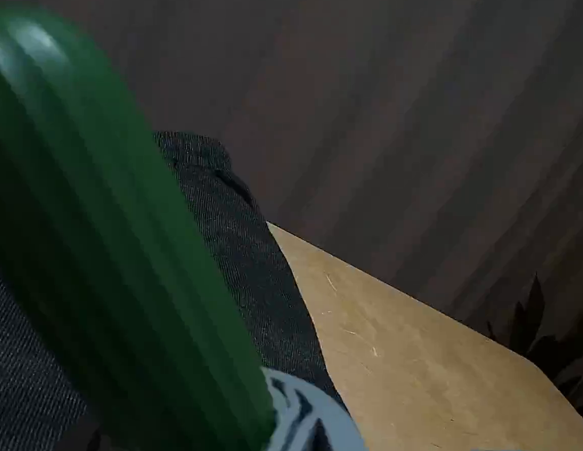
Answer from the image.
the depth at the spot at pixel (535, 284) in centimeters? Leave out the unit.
125.6
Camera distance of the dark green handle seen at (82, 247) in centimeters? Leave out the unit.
6.4
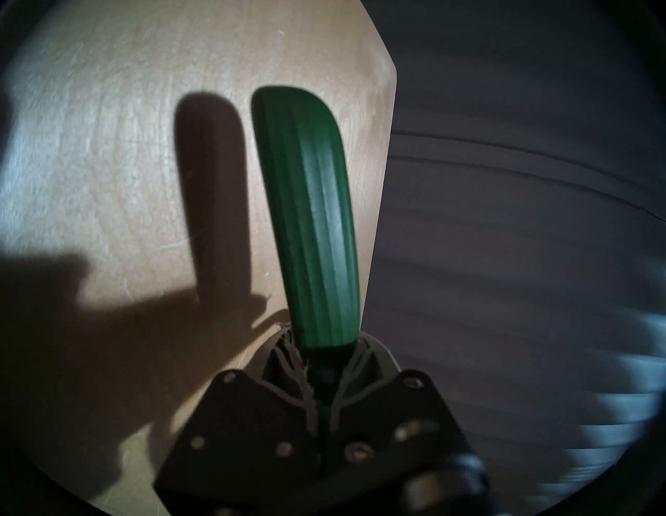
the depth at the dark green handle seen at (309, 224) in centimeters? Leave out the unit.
7.5
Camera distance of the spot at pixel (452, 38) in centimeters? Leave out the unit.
70.1
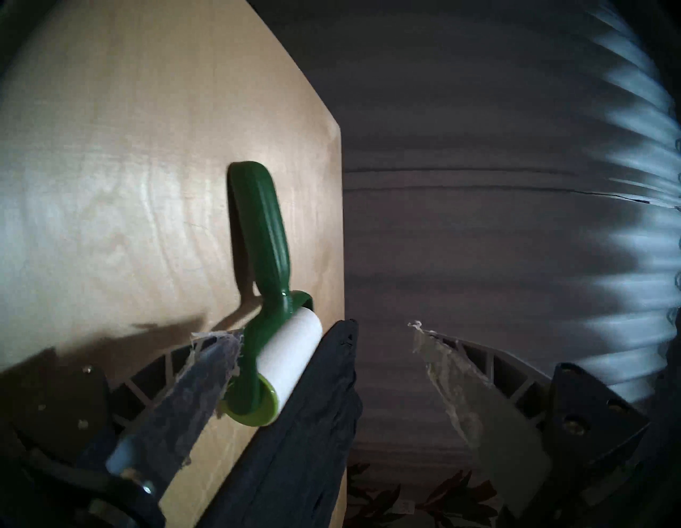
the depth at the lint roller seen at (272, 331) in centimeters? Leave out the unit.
16.2
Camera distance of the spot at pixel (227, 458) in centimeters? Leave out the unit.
15.6
